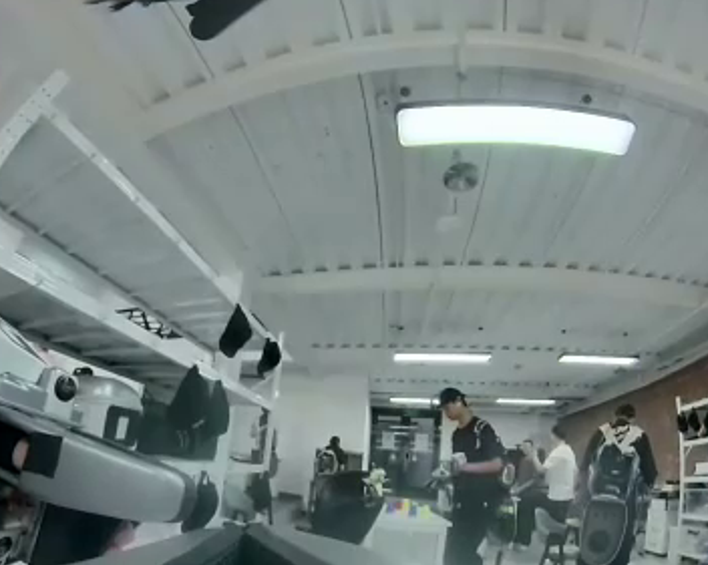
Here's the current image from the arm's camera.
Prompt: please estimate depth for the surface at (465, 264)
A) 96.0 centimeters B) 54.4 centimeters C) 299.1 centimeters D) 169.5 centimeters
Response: C

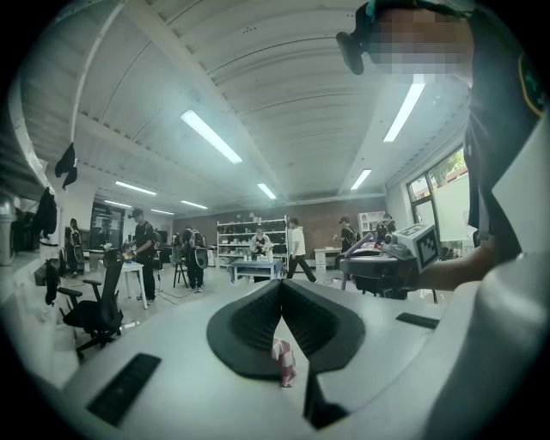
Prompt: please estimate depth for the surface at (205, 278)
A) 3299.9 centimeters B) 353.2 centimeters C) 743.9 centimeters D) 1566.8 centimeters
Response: B

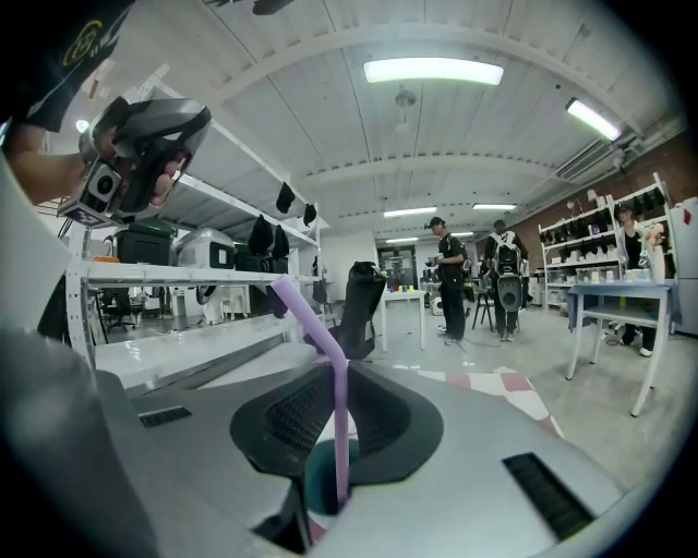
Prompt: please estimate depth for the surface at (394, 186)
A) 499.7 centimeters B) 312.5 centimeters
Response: B

